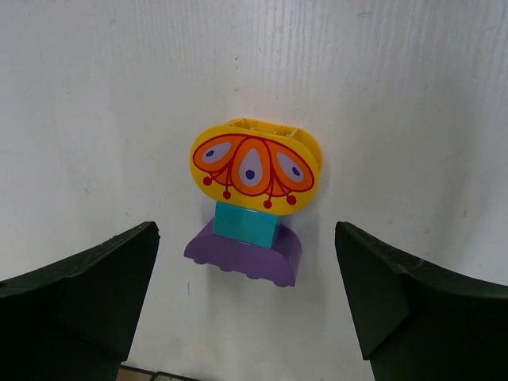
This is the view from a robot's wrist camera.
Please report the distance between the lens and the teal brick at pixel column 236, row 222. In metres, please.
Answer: Maybe 0.158 metres.
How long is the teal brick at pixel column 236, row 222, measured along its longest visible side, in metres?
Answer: Best guess, 0.032 metres.
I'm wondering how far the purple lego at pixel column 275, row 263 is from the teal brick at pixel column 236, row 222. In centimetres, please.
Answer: Around 2.9 centimetres, point to point.
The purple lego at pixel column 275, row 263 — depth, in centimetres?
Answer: Somewhere near 16.0 centimetres.
